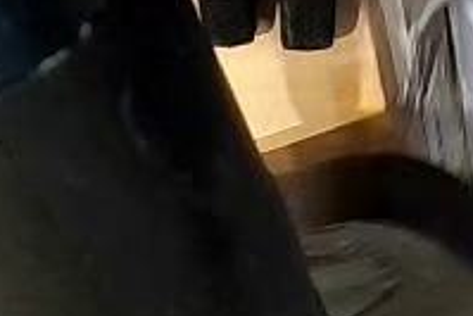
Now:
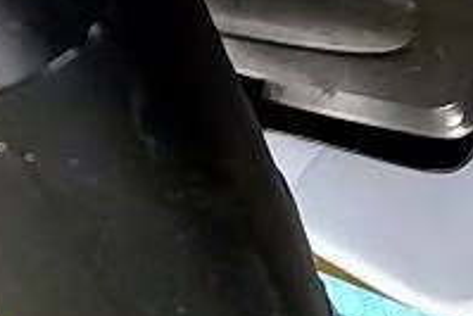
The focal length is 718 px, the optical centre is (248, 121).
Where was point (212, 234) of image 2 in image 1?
on the gripper
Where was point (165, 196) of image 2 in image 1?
on the gripper
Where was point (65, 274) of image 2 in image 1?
on the gripper
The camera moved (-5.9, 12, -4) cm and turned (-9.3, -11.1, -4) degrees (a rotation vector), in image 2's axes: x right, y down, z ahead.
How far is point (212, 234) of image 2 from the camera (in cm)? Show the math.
Match in image 1: it moves with the camera, so can't triangulate
Depth ≈ 6.2 cm
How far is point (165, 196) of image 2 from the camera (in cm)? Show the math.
Match in image 1: it moves with the camera, so can't triangulate
Depth ≈ 5.9 cm
